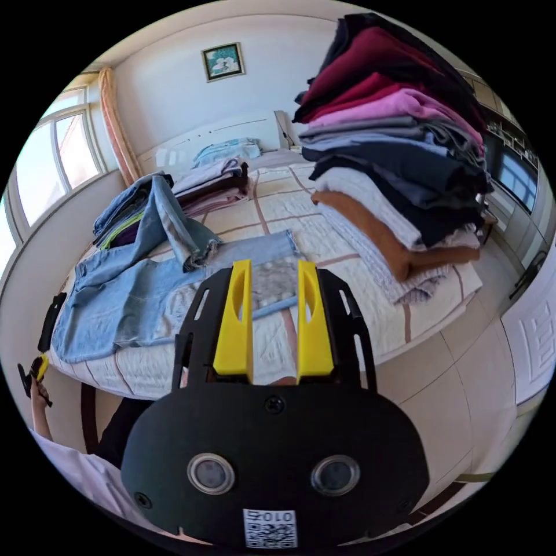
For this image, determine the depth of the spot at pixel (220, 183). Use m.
0.477 metres
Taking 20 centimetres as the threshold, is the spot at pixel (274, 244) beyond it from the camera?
yes
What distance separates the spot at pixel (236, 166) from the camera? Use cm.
45.3 centimetres
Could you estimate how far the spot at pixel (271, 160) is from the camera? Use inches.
42.5 inches
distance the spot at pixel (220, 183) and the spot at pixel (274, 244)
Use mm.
347 millimetres
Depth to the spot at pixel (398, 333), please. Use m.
0.223 metres
